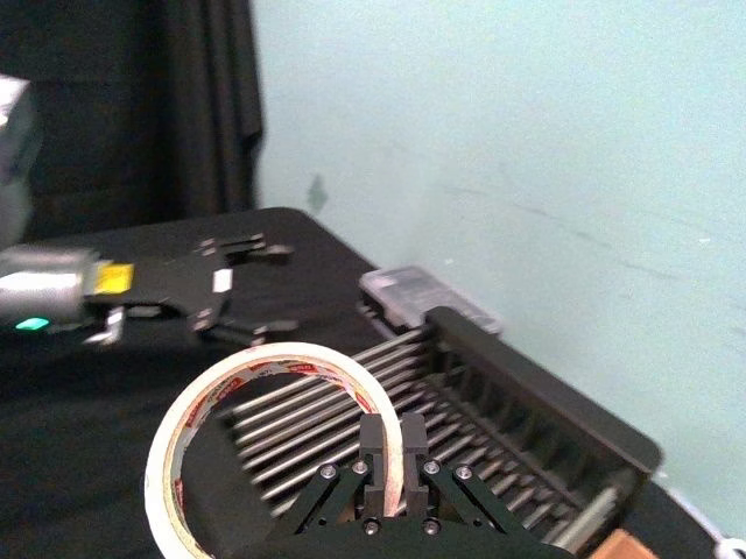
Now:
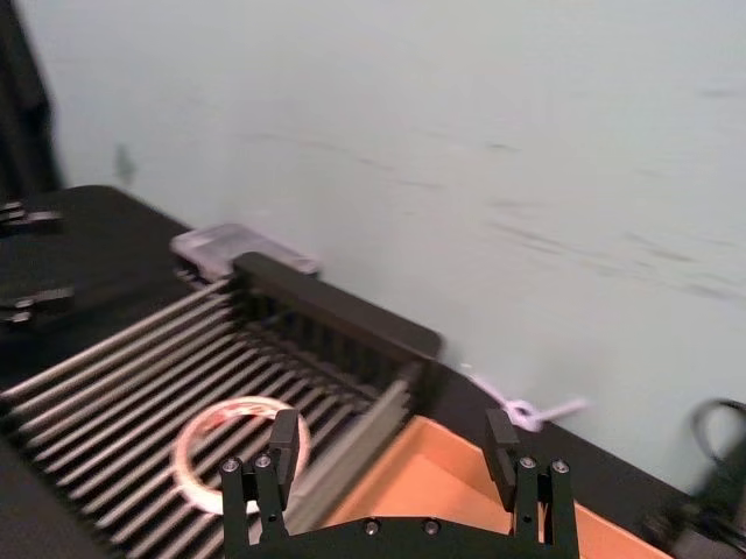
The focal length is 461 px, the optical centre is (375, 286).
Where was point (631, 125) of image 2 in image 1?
out of view
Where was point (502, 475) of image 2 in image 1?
on the gripper
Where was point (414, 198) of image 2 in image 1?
[636, 283]
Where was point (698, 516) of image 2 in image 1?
out of view
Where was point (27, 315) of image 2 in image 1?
[262, 340]
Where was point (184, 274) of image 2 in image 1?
[366, 310]
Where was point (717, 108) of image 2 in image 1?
out of view
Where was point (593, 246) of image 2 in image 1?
out of view
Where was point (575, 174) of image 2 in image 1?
out of view
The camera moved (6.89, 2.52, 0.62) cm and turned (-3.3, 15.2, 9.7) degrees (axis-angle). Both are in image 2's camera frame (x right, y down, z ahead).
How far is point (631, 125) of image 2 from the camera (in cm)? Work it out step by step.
In image 1: out of view, so can't triangulate
Depth ≈ 27.9 cm
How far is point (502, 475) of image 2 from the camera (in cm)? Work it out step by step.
In image 1: it moves with the camera, so can't triangulate
Depth ≈ 15.4 cm
